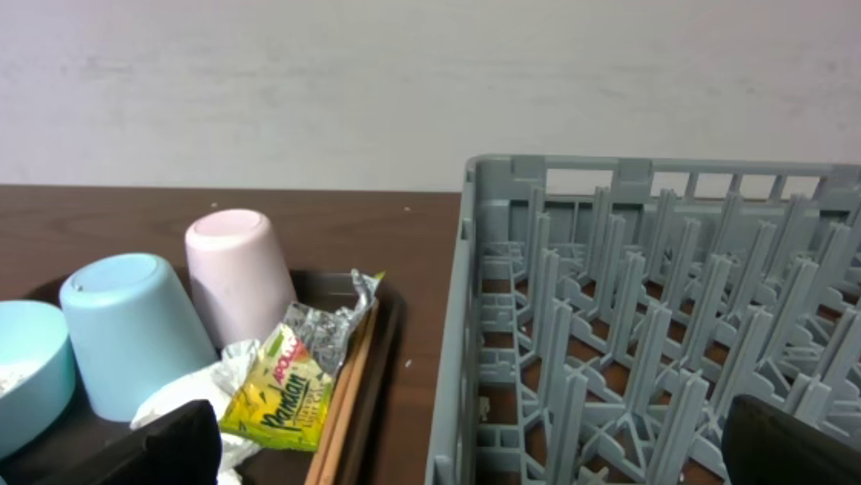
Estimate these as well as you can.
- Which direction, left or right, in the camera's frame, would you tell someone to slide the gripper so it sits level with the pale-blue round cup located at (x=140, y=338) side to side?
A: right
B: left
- B
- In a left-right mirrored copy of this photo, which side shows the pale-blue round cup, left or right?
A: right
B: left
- A
